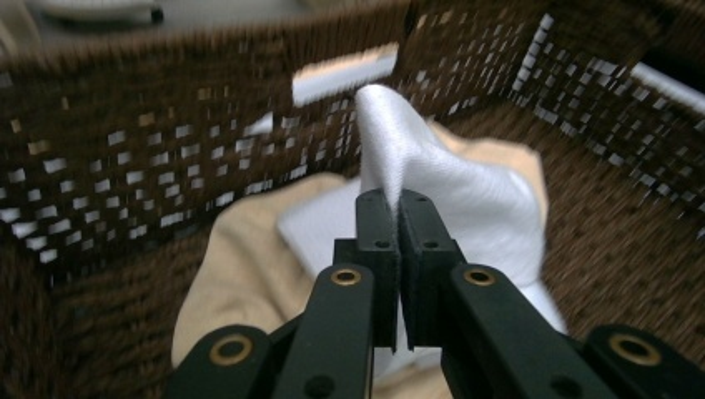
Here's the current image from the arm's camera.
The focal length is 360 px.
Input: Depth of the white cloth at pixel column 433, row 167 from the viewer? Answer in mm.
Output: Roughly 122 millimetres
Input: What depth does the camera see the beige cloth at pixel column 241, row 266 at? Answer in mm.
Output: Roughly 194 millimetres
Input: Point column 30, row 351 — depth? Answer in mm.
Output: Roughly 139 millimetres
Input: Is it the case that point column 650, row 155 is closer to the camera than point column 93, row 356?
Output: No
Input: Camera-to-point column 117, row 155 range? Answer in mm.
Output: Roughly 165 millimetres
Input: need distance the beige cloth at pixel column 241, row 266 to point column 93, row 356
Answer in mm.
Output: Roughly 76 millimetres
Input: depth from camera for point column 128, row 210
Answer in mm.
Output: Roughly 187 millimetres
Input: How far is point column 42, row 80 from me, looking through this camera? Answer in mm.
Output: Roughly 132 millimetres
